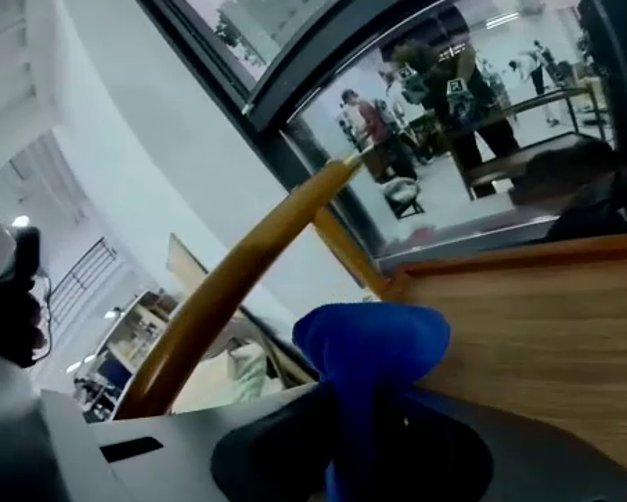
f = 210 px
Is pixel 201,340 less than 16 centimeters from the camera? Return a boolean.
true
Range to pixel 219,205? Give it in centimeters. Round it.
about 51 centimeters
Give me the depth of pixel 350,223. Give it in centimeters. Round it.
about 75 centimeters
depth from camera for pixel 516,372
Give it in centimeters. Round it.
about 7 centimeters
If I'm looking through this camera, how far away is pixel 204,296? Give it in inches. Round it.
about 4 inches
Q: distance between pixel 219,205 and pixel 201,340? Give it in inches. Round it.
about 18 inches
